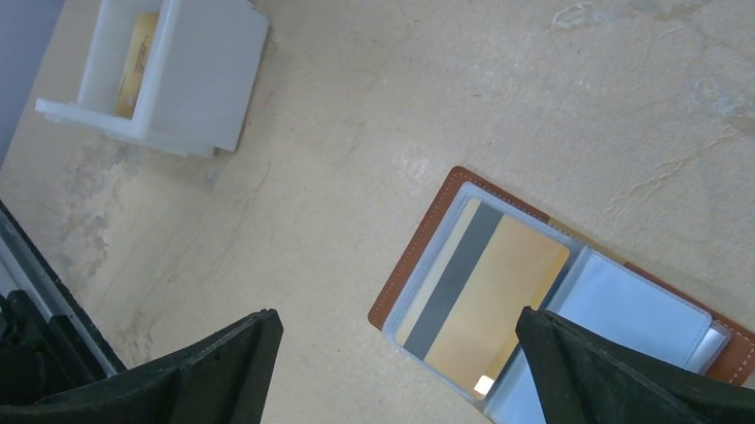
(1) What's the distance from the claw tips to the gold card seen at (x=498, y=262)?
Solution: roughly 3 inches
